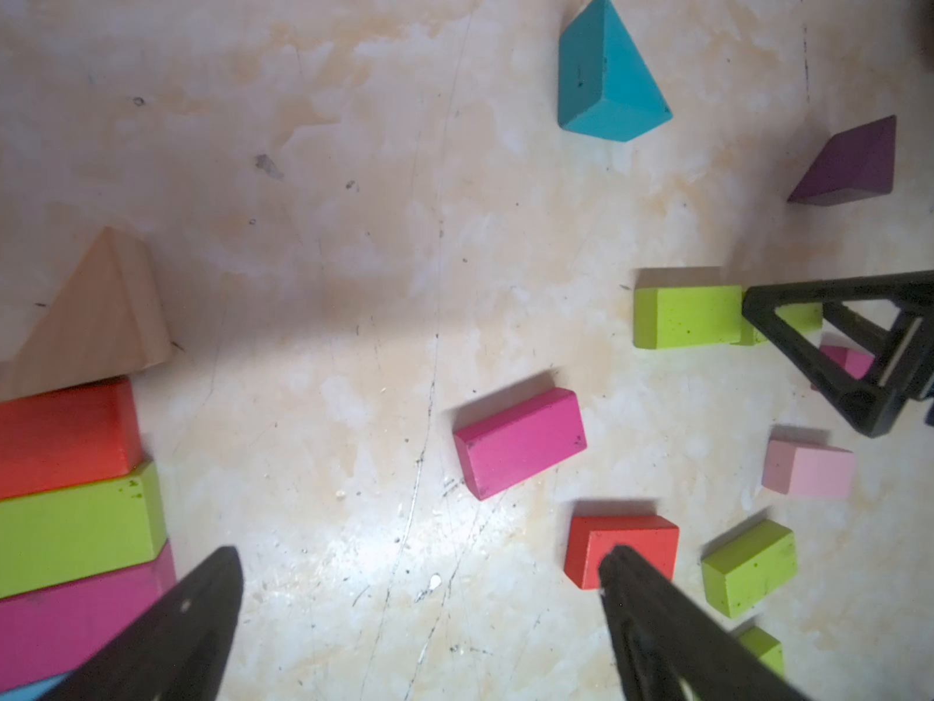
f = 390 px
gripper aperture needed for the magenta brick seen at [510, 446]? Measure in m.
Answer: 0.031 meters.
